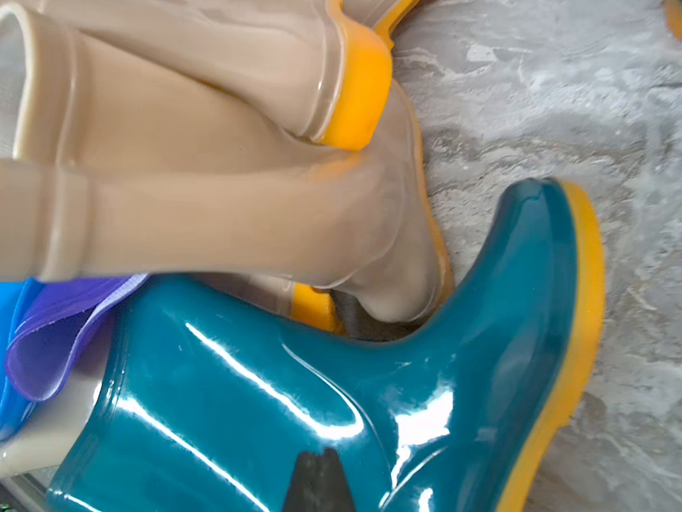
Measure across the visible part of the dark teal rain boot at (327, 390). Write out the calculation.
Physical size: about 25.9 cm
Edges: (102, 390), (582, 390)
Size in pixels = 582 - 102 = 480 px
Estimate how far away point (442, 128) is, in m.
0.352
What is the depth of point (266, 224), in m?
0.155
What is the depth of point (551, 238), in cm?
17.3
